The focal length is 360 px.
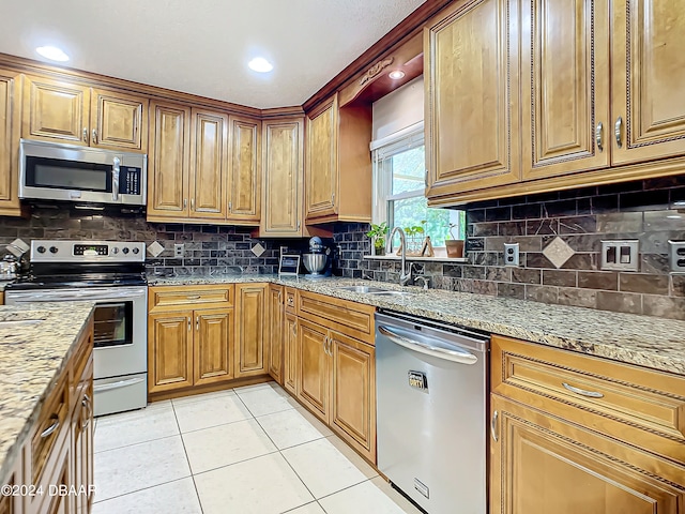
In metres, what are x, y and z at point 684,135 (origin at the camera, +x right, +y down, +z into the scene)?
(0.98, -0.35, 1.04)

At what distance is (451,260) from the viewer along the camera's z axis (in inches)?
83.5

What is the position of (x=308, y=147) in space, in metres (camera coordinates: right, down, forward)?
(-0.29, -0.95, 3.14)

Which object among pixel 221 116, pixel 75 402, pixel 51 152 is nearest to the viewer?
pixel 75 402

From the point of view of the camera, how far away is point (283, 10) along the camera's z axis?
1903 millimetres

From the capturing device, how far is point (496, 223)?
1.88 m

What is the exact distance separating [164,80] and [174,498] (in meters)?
2.69

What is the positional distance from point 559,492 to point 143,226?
3.22 meters

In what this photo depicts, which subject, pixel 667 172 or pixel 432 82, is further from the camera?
pixel 432 82

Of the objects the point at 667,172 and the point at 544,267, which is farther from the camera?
the point at 544,267

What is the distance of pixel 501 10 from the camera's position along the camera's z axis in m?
1.53

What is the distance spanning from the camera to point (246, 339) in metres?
2.95

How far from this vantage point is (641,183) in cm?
134

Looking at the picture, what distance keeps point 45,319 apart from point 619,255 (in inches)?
82.7

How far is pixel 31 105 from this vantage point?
249 centimetres

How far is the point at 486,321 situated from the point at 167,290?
226 cm

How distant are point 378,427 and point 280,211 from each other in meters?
2.08

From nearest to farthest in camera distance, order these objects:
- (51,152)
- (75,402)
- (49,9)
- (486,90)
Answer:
(75,402)
(486,90)
(49,9)
(51,152)

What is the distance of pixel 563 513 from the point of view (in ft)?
3.30

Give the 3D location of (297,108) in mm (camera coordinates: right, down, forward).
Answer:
(-400, -1304, 3195)

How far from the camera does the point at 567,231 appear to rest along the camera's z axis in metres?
1.56

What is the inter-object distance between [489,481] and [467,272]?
107 cm

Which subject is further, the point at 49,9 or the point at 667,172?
the point at 49,9
